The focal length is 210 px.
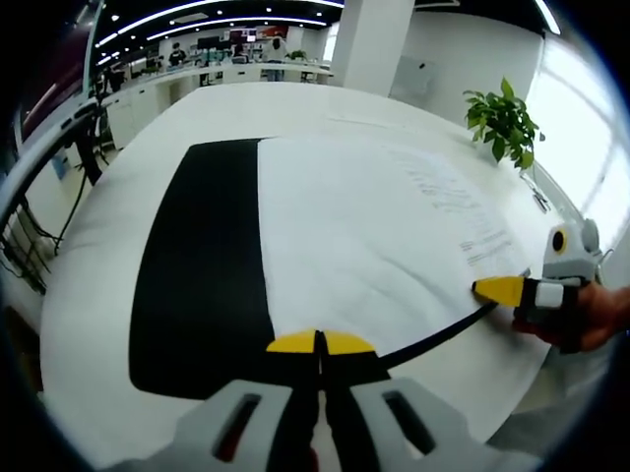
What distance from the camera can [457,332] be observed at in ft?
0.430

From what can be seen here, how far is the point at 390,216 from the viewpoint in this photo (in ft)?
0.657

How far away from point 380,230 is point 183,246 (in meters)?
0.174

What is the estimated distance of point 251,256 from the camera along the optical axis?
153 millimetres

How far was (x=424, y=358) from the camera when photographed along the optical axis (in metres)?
0.117

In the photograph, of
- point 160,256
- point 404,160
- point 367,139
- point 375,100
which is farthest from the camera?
point 375,100

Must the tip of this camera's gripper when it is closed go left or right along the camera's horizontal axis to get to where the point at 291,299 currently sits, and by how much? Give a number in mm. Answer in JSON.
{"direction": "left", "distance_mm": 20}

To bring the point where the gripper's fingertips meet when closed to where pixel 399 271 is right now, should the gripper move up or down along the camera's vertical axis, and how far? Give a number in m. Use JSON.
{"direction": "up", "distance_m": 0.030}

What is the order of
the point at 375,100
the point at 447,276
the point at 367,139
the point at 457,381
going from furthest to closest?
the point at 375,100, the point at 367,139, the point at 447,276, the point at 457,381

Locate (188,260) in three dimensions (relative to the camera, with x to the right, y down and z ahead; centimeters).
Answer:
(-10.1, 1.9, 14.0)

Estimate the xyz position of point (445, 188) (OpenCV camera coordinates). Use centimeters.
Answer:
(19.7, -7.4, 27.0)

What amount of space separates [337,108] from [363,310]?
53.3 centimetres

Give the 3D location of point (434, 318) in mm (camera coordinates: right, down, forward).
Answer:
(89, 63, 131)

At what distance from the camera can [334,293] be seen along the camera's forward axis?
14.0 cm

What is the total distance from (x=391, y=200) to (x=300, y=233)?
115 mm

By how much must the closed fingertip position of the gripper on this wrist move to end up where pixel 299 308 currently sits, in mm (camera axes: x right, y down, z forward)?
(-15, -11, 14)

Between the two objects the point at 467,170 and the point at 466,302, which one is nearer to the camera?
the point at 466,302

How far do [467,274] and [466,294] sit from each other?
0.024 metres

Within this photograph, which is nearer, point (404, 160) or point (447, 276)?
point (447, 276)

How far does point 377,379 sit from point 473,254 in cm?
19.5

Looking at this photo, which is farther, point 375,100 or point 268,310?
point 375,100

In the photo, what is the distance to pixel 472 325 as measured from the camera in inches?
5.34

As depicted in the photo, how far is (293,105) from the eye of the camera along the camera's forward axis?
0.453 metres

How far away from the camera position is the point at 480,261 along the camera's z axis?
178mm

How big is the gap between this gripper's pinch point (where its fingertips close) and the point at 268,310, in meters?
0.039

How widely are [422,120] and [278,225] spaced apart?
838 millimetres

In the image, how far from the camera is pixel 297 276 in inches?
5.71
